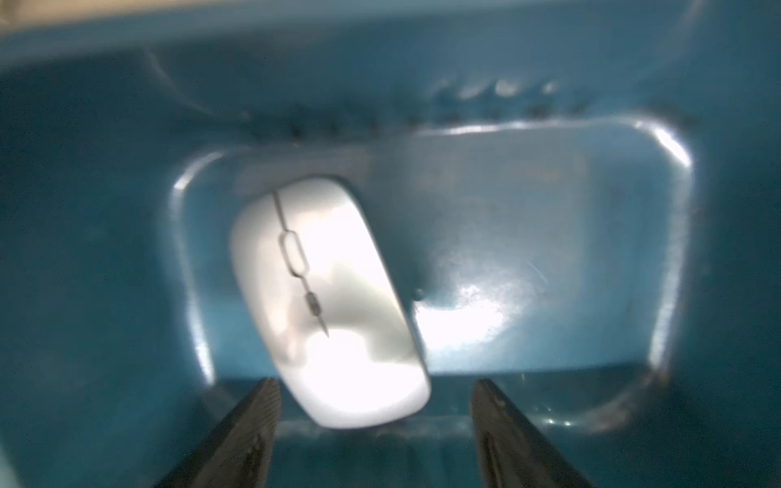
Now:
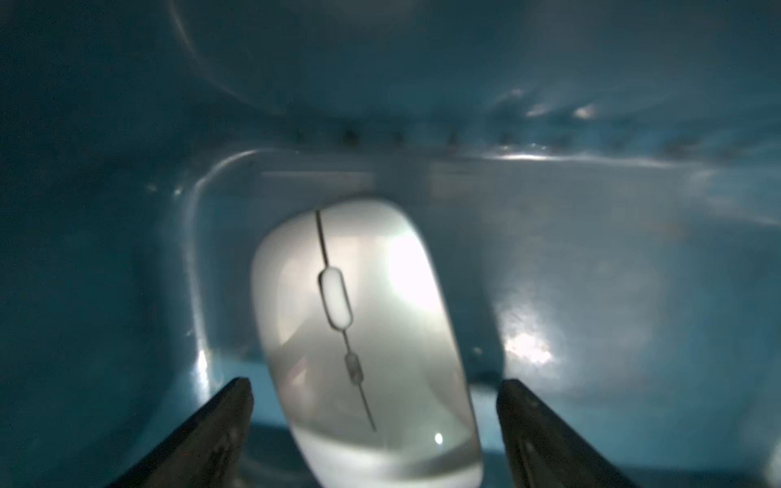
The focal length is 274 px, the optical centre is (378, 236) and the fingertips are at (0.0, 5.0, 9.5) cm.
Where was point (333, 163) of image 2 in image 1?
[285, 154]
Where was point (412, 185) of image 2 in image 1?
[351, 164]
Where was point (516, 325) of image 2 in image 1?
[444, 264]
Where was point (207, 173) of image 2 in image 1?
[187, 172]
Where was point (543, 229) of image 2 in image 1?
[457, 187]
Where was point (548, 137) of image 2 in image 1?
[458, 113]
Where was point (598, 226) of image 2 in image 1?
[502, 178]
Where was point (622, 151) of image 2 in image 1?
[519, 117]
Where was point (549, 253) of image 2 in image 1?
[464, 204]
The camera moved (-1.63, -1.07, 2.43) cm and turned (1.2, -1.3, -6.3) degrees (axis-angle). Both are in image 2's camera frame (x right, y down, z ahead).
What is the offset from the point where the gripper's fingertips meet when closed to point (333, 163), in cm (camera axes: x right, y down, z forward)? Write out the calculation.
In image 1: (285, 154)
Lens distortion: small
Corrected for the turn = (285, 154) rotated by (-1.2, 1.3, 6.3) degrees = (302, 152)
Parallax in x = 302 − 333 = -31 px
Pixels from centre = 302 − 378 = -76 px
Depth = (focal length × move right − pixels from centre × move ahead) ÷ parallax = (274 × (-1.63) − (-76) × 2.43) ÷ (-31) = (-446.62 − (-184.68)) ÷ (-31) = -261.94 ÷ (-31) = 8.4 cm
Right of the camera ≈ -1.4 cm
Down from the camera ≈ -2.1 cm
Offset = (right, down, depth) − fingertips = (-1.4, -2.1, 8.4) − (0.0, 5.0, 9.5) = (-1.4, -7.1, -1.1) cm
Is that point where the fingertips would close? no
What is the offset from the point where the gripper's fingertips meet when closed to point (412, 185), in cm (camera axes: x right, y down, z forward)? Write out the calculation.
In image 1: (351, 164)
Lens distortion: small
Corrected for the turn = (351, 164) rotated by (-1.2, 1.3, 6.3) degrees = (365, 168)
Parallax in x = 365 − 412 = -47 px
Pixels from centre = 365 − 378 = -13 px
Depth = (focal length × move right − pixels from centre × move ahead) ÷ parallax = (274 × (-1.63) − (-13) × 2.43) ÷ (-47) = (-446.62 − (-31.59)) ÷ (-47) = -415.03 ÷ (-47) = 8.8 cm
Right of the camera = (x − centre x) × depth ÷ focal length = (412 − 378) × 8.8 ÷ 274 = 1.1 cm
Down from the camera = (y − centre y) × depth ÷ focal length = (185 − 236) × 8.8 ÷ 274 = -1.6 cm
Offset = (right, down, depth) − fingertips = (1.1, -1.6, 8.8) − (0.0, 5.0, 9.5) = (1.1, -6.6, -0.7) cm
Is that point where the fingertips would close? no
